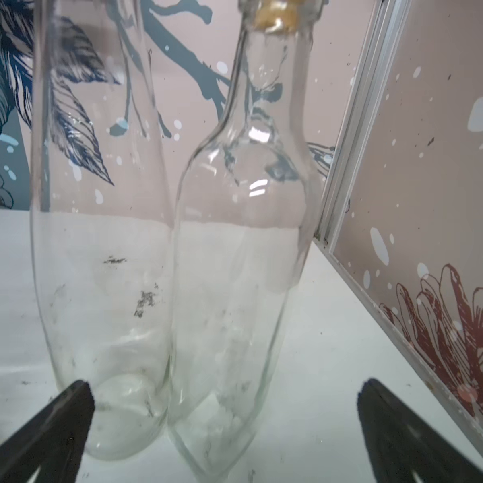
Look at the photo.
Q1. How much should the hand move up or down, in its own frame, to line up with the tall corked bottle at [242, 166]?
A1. Up 2.5 inches.

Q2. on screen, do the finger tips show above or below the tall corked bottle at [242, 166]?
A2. Below.

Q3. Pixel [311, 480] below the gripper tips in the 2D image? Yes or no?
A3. Yes.

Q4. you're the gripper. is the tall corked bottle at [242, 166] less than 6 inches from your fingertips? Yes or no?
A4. Yes.

